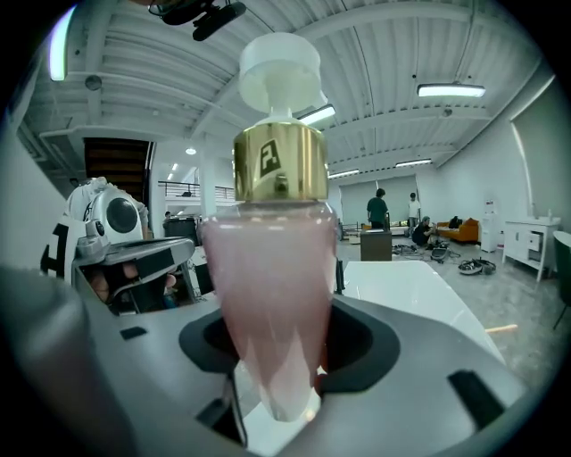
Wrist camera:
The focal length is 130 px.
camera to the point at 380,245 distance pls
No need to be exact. ~178 centimetres
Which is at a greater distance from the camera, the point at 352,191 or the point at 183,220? the point at 352,191
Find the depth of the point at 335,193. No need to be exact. ~585 centimetres
